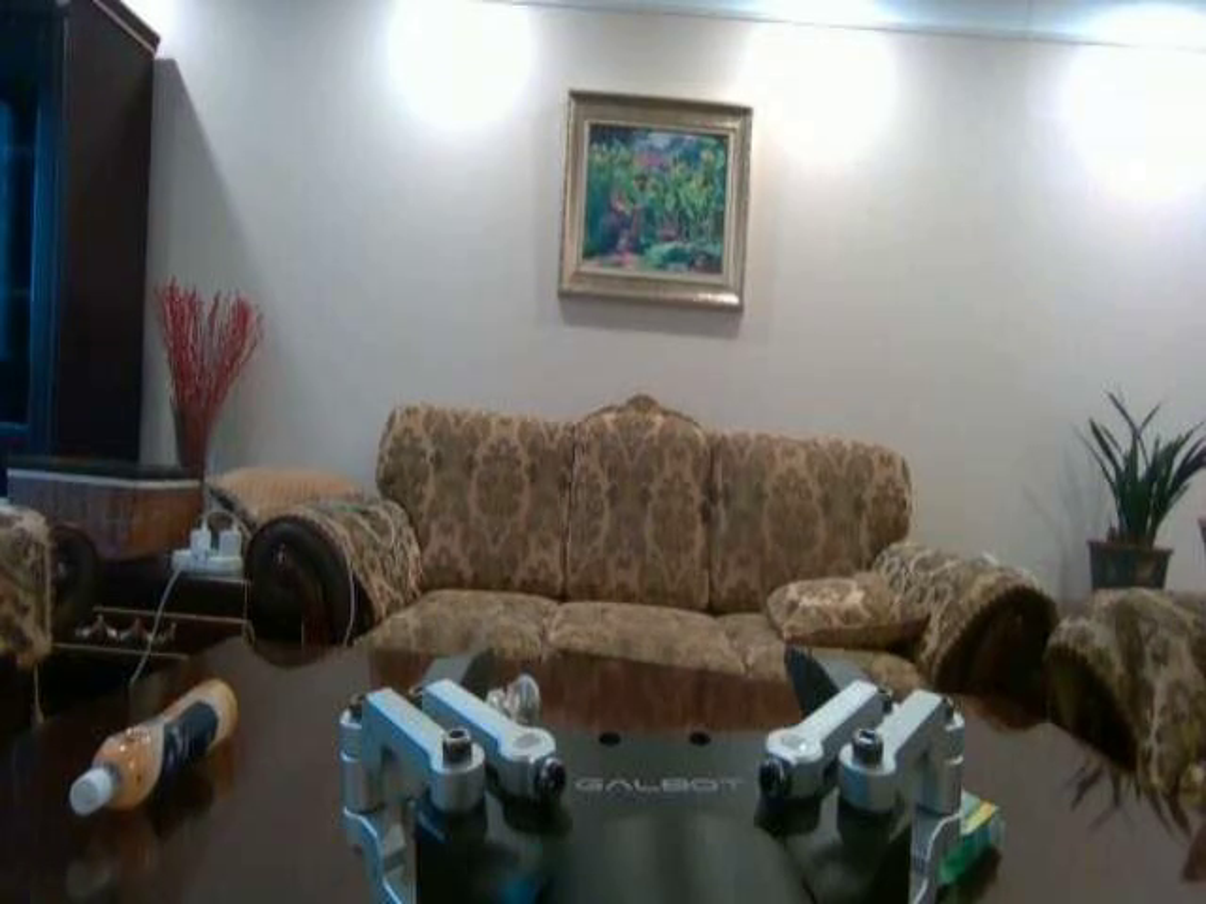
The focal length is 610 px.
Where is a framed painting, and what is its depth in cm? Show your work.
Location: (652, 198)
Endpoints: (564, 196), (746, 204)
Span in the image = √((746 − 564)² + (204 − 196)²) = 182 px
Physical span ≈ 78.4 cm
Distance from the camera = focal length × physical span ÷ span in the image = 610 × 78.4 ÷ 182 = 262.8 cm
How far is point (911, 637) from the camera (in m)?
1.789
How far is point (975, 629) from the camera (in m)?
1.662
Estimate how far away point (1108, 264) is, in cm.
261.1
